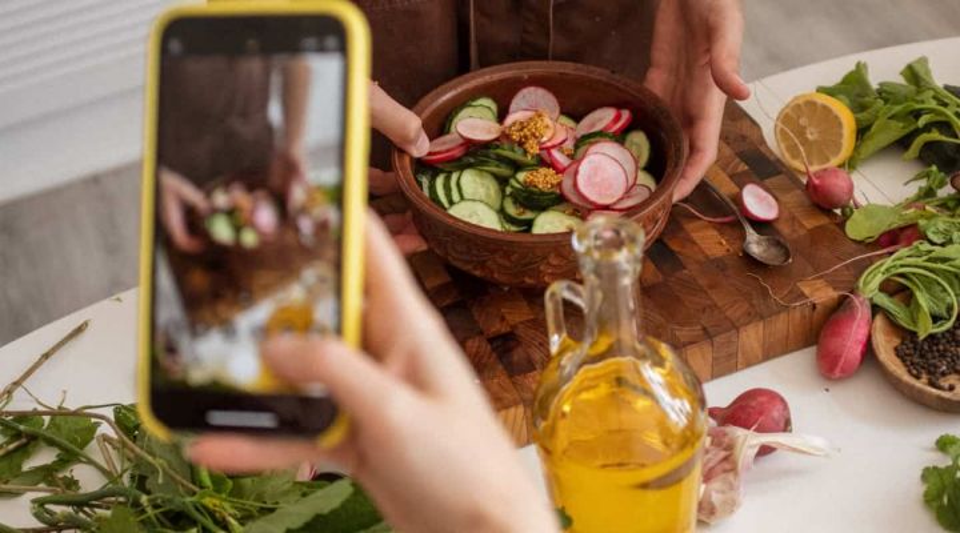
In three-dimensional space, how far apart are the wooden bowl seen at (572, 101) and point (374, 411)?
1.9ft
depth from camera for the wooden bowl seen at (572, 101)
4.7ft
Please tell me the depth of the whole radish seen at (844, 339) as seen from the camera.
4.2ft
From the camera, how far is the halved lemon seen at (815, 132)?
4.7ft
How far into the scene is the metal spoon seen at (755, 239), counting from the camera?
4.5ft
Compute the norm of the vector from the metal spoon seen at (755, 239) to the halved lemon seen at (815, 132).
0.4ft
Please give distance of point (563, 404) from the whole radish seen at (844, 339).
0.9ft
